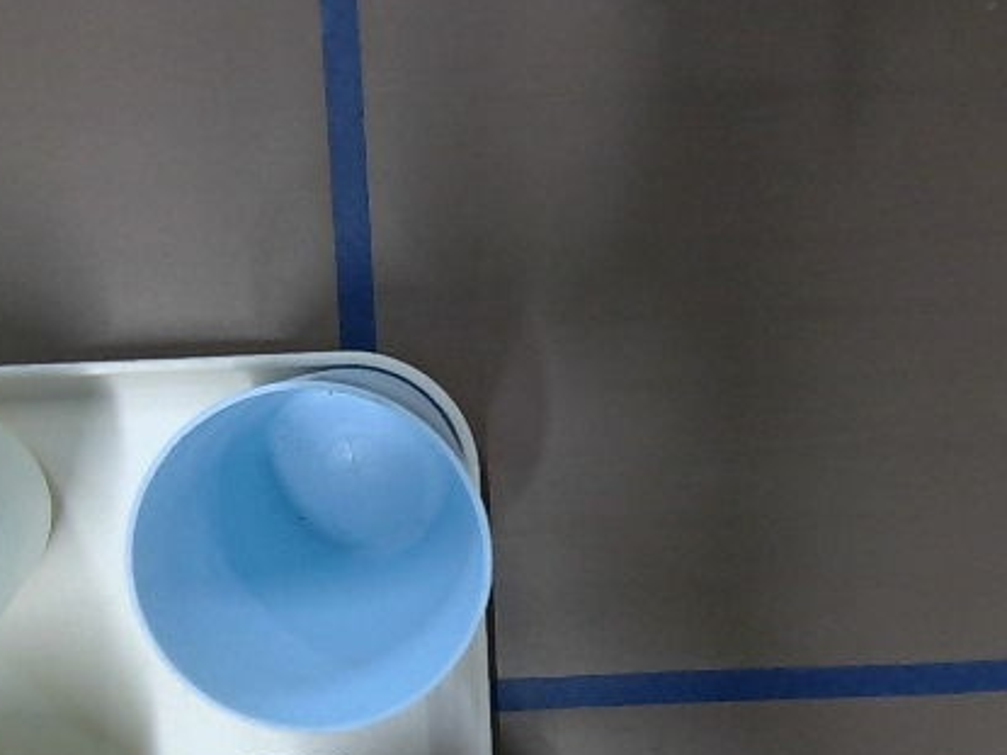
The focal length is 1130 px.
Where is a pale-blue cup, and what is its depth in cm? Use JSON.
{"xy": [309, 532], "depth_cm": 31.8}
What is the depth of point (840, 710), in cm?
33.5
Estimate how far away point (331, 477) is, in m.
0.318
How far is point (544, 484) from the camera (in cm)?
32.2
